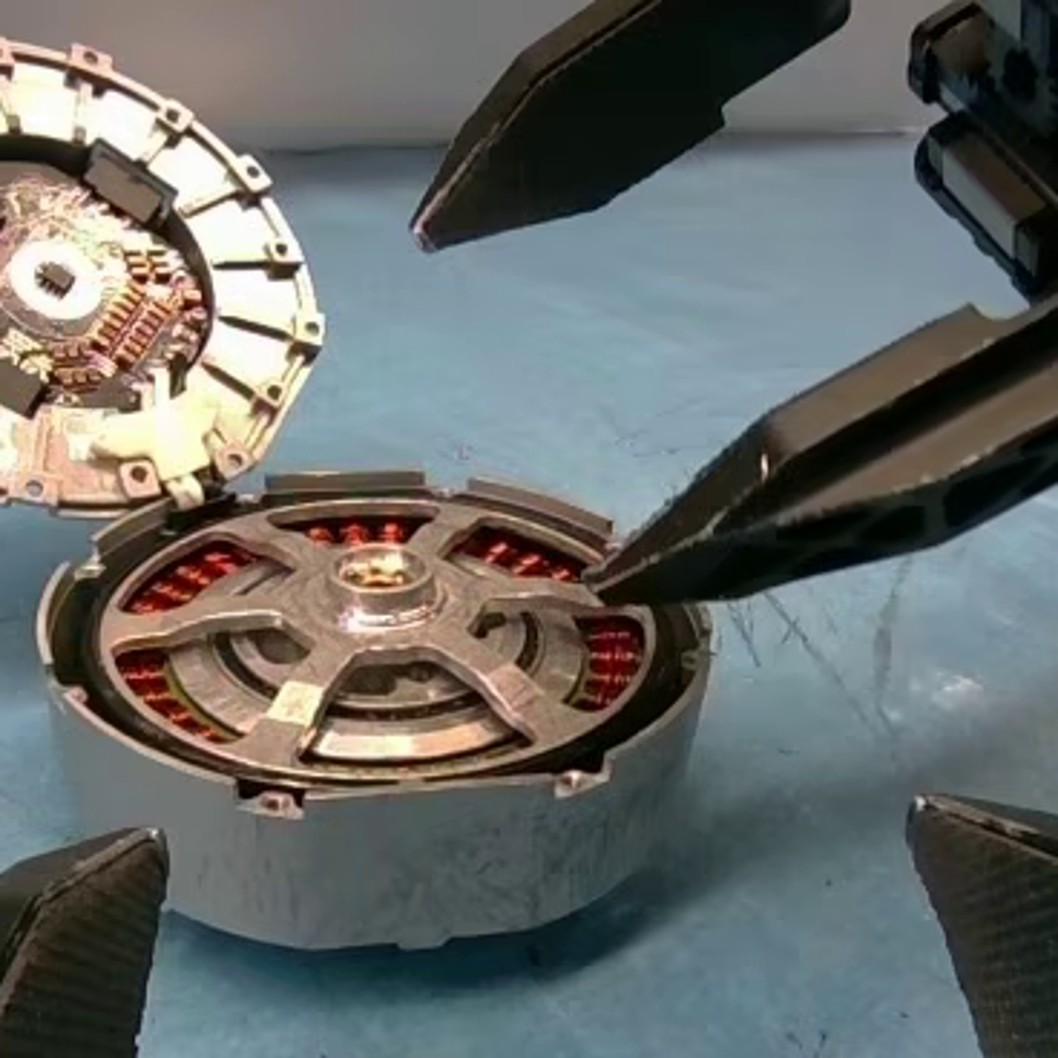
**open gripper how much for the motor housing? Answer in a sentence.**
It measures about 83 mm.

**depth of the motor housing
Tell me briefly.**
Approximately 133 mm.

